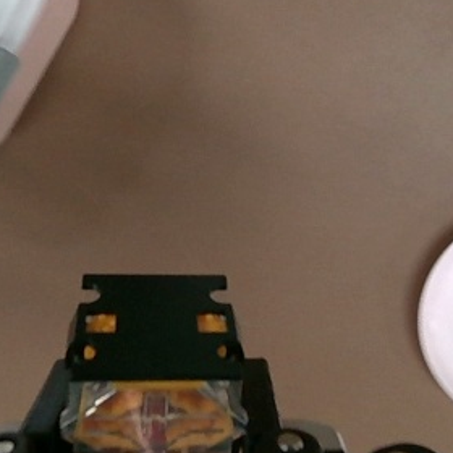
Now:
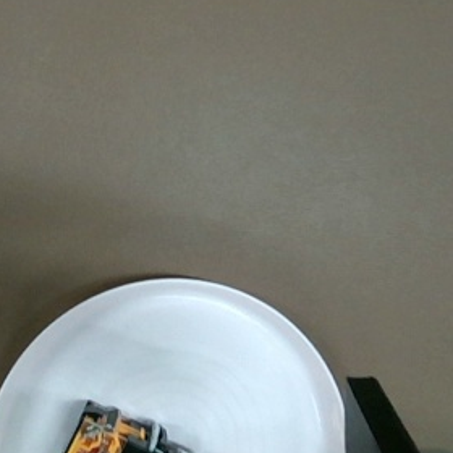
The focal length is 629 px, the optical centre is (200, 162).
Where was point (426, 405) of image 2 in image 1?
out of view
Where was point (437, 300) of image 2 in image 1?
out of view
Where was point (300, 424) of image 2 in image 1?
out of view
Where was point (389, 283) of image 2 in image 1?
out of view
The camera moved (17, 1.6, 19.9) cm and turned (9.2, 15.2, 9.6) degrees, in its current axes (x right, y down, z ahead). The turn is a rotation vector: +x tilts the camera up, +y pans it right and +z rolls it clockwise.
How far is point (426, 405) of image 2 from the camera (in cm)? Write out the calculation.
Same point in image 1: out of view, so can't triangulate
Estimated depth ≈ 34.4 cm
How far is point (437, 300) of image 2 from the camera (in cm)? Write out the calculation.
Same point in image 1: out of view, so can't triangulate
Estimated depth ≈ 34.7 cm
